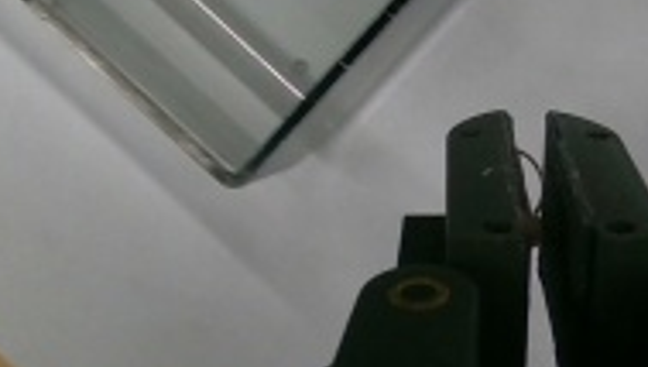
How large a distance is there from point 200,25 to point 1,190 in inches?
2.21

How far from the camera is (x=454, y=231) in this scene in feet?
0.258

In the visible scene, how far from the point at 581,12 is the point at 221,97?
77mm

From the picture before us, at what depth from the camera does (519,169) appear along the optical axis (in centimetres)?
9.2

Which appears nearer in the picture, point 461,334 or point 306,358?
point 461,334

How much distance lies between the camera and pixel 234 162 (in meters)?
0.164

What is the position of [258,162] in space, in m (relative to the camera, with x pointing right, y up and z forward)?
(-0.009, 0.003, 0.116)

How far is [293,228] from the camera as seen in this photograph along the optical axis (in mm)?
163

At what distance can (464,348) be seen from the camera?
64 millimetres

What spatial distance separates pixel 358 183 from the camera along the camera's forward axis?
15.9cm

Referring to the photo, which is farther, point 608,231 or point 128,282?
point 128,282

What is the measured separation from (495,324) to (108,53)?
0.386 ft

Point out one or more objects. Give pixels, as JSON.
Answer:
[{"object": "thin wire hook", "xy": [529, 169]}]

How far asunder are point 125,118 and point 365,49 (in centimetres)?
7.4

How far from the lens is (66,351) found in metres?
0.175

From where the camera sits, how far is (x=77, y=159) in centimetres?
17.1

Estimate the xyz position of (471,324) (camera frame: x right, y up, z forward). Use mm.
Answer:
(14, -13, 67)

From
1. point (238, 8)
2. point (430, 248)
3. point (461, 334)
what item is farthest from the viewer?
point (238, 8)
